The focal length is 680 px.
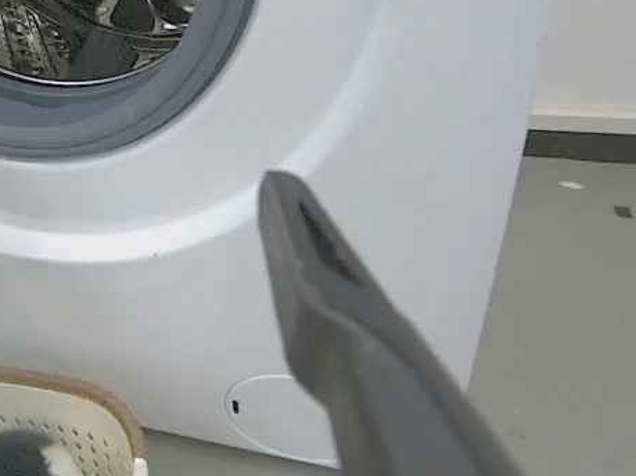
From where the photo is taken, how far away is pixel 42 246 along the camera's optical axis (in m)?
0.49

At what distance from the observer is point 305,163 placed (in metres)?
0.41

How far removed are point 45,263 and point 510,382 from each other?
0.46 meters

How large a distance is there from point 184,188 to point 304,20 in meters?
0.14

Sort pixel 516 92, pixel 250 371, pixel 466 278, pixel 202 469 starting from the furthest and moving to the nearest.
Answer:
1. pixel 202 469
2. pixel 250 371
3. pixel 466 278
4. pixel 516 92

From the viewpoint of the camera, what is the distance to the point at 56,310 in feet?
1.72

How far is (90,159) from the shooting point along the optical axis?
44.4 cm

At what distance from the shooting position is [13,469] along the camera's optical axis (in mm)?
473

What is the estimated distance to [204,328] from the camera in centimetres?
51.6

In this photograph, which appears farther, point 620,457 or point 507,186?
point 620,457

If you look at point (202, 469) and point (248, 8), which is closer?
point (248, 8)

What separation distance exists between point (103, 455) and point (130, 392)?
0.09m

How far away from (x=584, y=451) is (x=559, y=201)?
0.35m

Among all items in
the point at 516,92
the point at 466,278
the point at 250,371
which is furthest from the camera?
the point at 250,371

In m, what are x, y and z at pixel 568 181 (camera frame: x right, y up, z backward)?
(0.303, 0.074, -0.968)

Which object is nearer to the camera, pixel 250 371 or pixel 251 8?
pixel 251 8

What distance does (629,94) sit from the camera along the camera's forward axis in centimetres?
91.8

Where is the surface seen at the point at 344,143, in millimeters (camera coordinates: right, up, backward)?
(14, 52, -394)

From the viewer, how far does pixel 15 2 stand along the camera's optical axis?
675 millimetres

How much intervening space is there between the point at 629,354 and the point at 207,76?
1.802 feet

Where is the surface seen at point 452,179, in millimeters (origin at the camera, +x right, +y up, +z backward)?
(70, 33, -403)

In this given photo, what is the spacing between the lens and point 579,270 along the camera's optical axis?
84.8 centimetres

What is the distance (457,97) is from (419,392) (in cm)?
30.4
